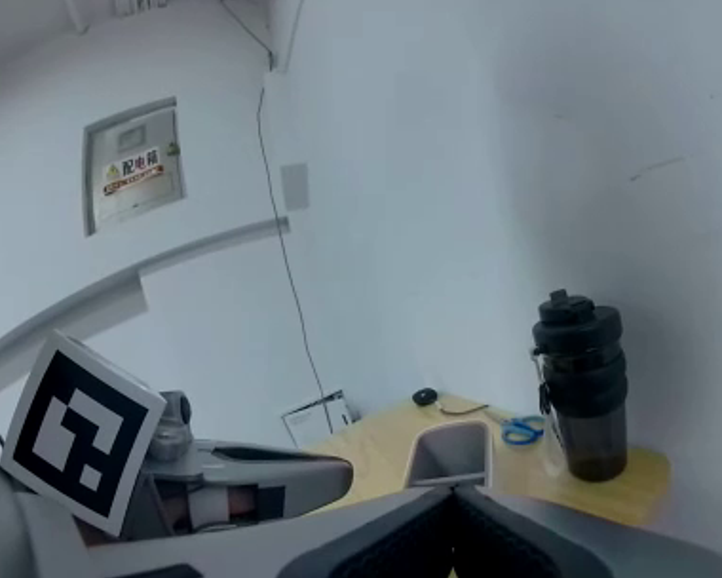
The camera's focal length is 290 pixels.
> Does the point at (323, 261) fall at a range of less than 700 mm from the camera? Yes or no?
No
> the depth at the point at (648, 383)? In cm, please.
The camera is 18.6 cm from the point at (648, 383).
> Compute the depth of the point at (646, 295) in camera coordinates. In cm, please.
The point at (646, 295) sits about 18.6 cm away.
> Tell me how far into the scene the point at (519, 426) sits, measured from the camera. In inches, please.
It's 13.8 in away.
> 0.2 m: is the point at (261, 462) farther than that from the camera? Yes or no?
No
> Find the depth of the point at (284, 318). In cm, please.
About 127.8 cm.
